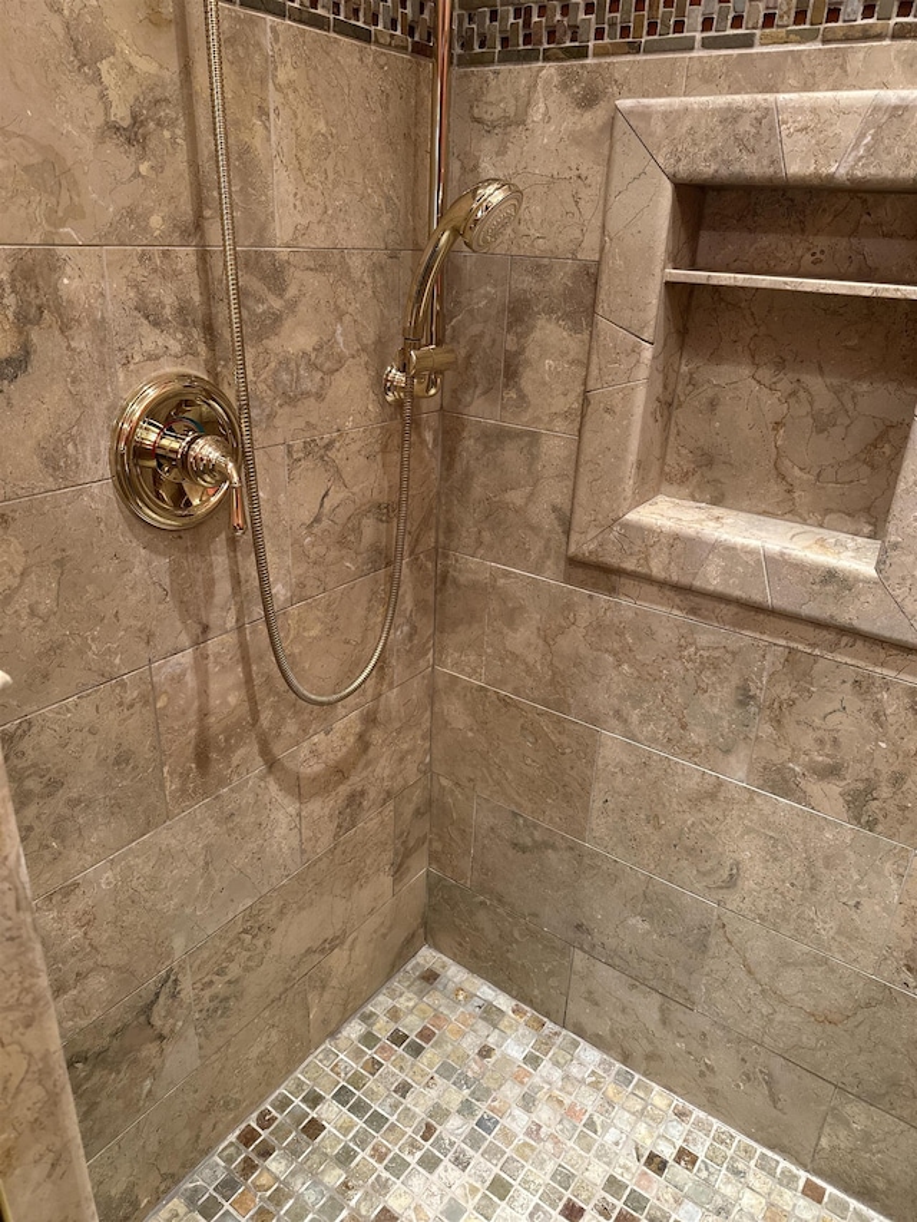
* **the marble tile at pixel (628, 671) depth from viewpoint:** 60.1 in
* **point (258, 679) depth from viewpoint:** 55.8 in
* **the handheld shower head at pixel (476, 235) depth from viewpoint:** 50.0 in
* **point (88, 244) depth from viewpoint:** 43.4 in
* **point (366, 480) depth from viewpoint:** 58.7 in
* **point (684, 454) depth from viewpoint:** 57.5 in
